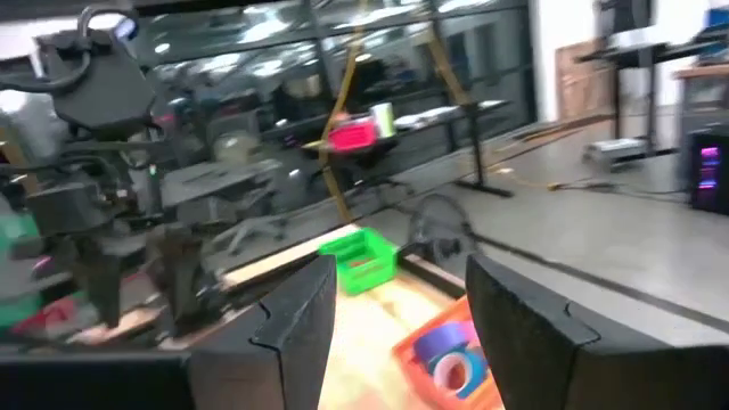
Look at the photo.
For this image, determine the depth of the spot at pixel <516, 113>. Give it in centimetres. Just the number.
493.0

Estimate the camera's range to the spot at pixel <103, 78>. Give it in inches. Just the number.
11.8

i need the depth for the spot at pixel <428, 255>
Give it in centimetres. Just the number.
72.2

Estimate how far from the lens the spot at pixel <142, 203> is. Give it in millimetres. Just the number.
329

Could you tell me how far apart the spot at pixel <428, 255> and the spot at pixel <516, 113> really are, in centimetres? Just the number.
477.8

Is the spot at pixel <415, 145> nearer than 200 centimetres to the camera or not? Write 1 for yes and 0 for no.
0

